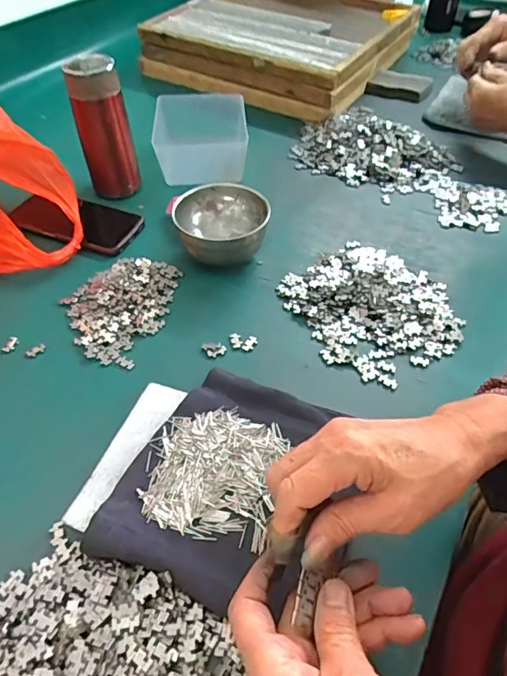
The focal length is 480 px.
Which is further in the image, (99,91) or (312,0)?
(312,0)

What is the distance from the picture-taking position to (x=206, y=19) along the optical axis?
84.4cm

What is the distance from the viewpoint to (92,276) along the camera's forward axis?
1.786 ft

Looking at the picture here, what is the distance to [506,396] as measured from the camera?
304mm

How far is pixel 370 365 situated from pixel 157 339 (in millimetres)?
215

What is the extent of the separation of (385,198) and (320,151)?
128mm

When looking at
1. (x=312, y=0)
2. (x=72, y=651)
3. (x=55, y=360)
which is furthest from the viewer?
(x=312, y=0)

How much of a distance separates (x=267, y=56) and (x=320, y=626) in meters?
0.80

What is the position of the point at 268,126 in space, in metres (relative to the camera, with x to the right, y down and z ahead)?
(0.024, -0.346, 0.778)

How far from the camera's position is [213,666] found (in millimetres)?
307

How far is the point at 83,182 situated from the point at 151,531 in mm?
521

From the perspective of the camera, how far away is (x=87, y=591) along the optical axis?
1.086 ft

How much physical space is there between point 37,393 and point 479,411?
0.38 m

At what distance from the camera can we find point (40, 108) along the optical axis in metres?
0.82

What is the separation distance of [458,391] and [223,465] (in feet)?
0.77

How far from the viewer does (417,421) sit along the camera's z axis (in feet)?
0.97

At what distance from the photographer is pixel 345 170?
0.68 m

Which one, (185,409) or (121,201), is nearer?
(185,409)

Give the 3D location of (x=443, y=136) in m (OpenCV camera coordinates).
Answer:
(0.293, -0.311, 0.730)

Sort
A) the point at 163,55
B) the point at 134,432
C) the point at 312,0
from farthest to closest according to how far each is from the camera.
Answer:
the point at 312,0
the point at 163,55
the point at 134,432

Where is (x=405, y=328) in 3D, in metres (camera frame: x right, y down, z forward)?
(0.156, -0.010, 0.487)

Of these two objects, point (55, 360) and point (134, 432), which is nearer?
point (134, 432)

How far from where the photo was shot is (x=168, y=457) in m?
0.39
